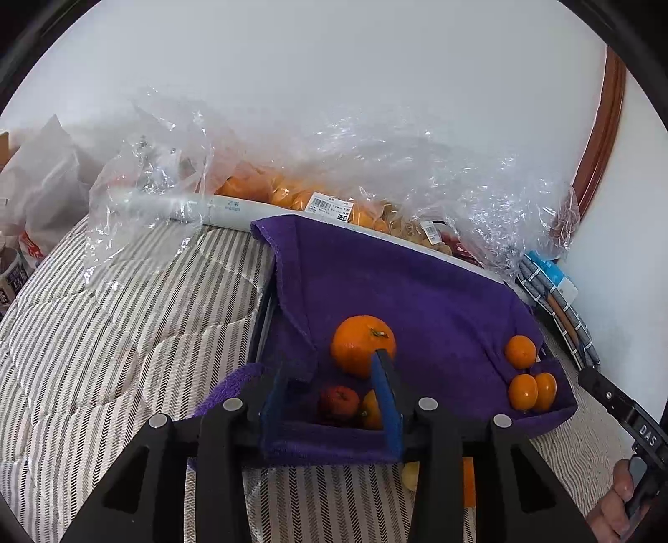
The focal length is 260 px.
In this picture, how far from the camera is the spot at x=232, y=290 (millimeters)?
200 mm
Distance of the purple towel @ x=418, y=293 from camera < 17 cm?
nope
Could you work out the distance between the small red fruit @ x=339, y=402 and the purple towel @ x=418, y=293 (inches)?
6.8 in
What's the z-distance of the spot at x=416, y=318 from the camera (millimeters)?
236 mm
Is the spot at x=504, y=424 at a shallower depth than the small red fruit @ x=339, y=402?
yep
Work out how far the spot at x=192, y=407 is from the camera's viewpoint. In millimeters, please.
120 mm
